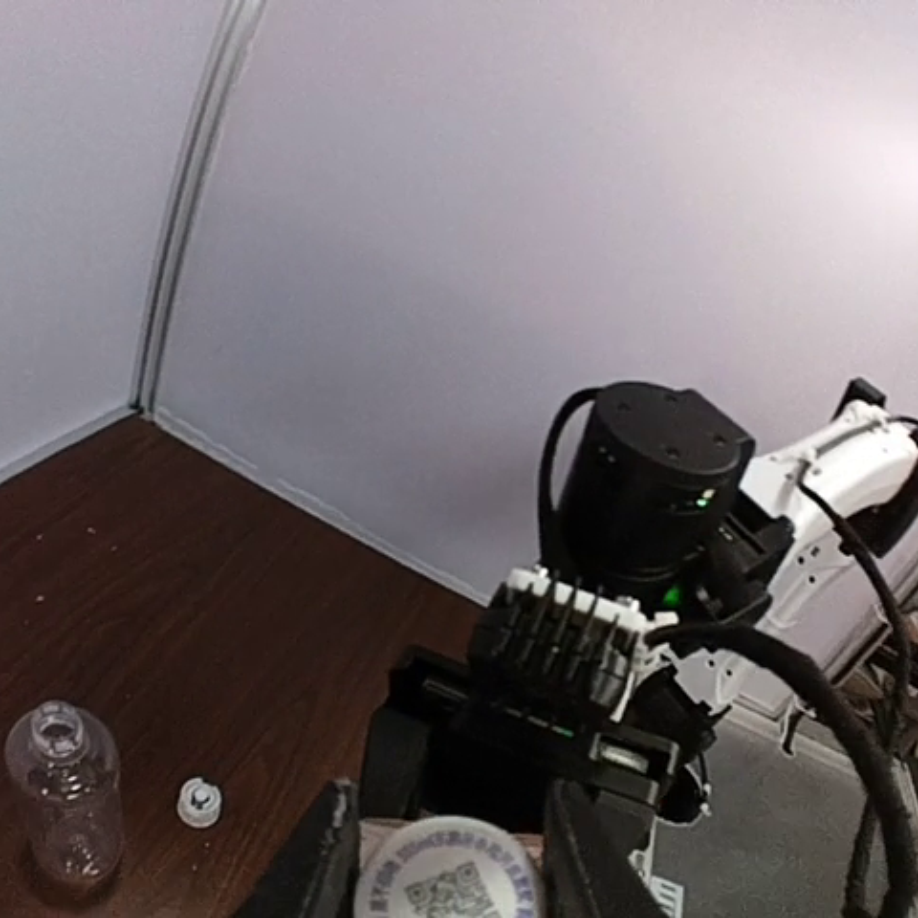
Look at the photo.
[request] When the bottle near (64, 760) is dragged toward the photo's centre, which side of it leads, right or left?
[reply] Right.
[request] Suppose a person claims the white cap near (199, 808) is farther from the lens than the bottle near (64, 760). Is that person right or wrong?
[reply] Right.
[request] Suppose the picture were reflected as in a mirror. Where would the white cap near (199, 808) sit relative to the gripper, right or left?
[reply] Right.
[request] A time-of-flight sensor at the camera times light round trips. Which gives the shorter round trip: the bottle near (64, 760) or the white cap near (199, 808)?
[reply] The bottle.
